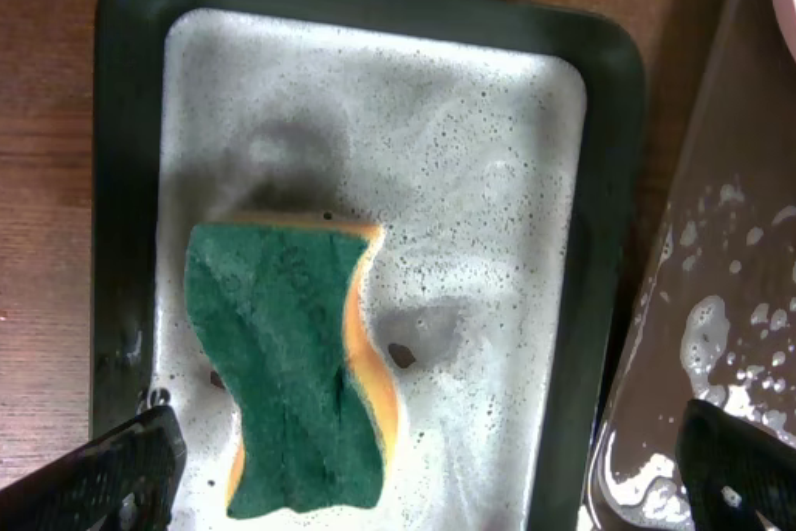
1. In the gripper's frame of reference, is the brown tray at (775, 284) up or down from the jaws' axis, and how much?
You'd move 51 millimeters down.
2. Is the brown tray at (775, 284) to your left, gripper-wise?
no
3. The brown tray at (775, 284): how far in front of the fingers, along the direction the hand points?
146 millimeters along the approach axis.
